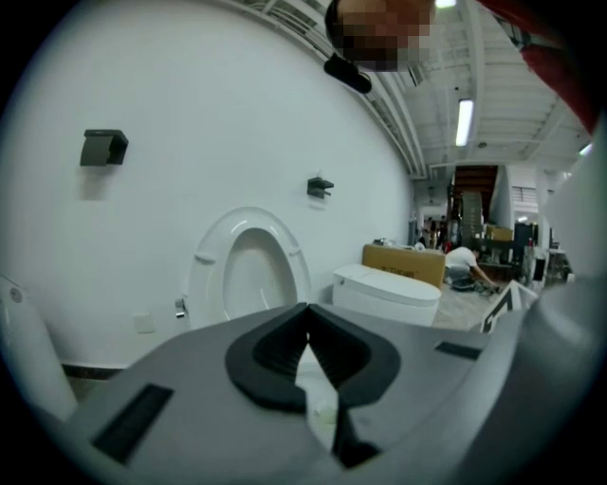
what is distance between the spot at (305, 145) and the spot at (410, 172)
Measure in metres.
4.315 metres
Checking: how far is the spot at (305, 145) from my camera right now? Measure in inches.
33.2 inches
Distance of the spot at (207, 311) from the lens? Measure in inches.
9.9 inches
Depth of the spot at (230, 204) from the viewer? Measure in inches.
23.2 inches
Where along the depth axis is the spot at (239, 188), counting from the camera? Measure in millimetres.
609 millimetres
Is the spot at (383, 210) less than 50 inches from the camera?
no
